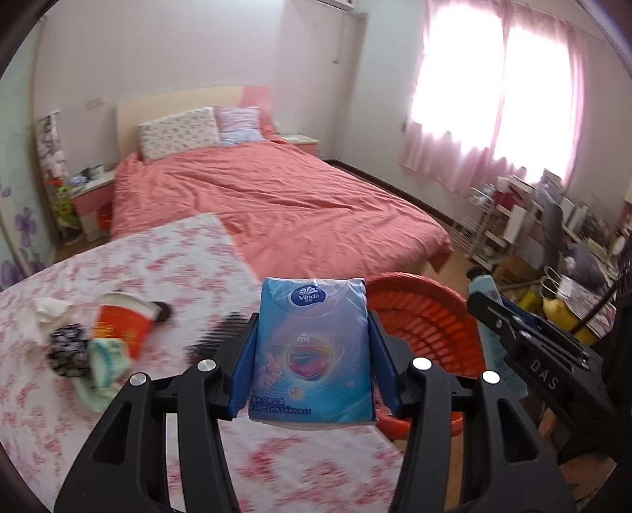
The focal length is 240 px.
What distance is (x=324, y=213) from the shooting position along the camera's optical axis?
1.069m

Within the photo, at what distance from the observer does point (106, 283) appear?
0.283m

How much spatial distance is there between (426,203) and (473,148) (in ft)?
2.804

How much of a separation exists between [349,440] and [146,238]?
461 millimetres

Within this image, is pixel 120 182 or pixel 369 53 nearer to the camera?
pixel 120 182

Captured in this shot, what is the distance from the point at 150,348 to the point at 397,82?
301.7 cm

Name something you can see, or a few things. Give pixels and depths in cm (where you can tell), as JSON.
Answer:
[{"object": "green-white wrapper", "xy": [107, 359]}, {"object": "blue tissue pack", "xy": [312, 347], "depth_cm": 10.0}, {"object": "floral-covered table", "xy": [119, 276], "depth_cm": 30.1}, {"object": "red mesh basket", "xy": [431, 324]}, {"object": "dark floral cloth", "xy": [69, 349]}, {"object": "red paper cup", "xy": [123, 320], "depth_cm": 20.5}]

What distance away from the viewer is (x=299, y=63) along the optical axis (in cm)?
205.0

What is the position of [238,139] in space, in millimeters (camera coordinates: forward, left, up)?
(1873, 667, 1036)

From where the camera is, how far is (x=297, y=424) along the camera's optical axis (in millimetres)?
84

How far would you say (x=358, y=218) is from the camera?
41.87 inches

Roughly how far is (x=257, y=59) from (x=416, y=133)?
5.897ft

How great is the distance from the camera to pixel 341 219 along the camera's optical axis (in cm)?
103.7

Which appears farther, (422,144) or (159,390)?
(422,144)

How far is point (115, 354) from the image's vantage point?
0.570 feet

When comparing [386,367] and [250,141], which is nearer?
[386,367]

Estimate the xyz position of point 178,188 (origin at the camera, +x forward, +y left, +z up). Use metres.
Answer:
(1.137, 0.738, 0.377)

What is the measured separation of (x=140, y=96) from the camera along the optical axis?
4.292ft
